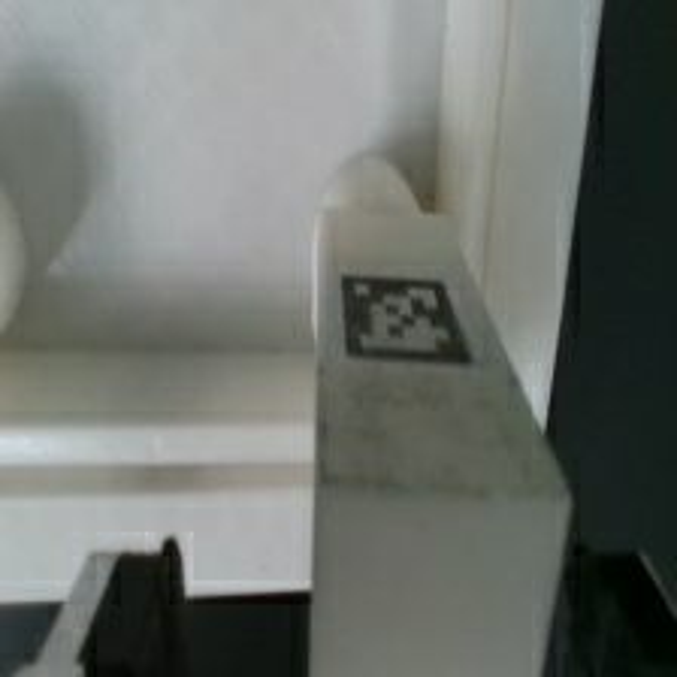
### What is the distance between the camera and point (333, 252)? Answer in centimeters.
about 10.1 cm

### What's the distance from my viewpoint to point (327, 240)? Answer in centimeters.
about 10.4 cm

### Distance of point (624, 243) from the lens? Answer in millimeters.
about 147 mm

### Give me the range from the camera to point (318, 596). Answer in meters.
about 0.060 m

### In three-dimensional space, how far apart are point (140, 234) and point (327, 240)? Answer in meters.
about 0.062 m

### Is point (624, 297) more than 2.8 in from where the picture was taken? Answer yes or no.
yes

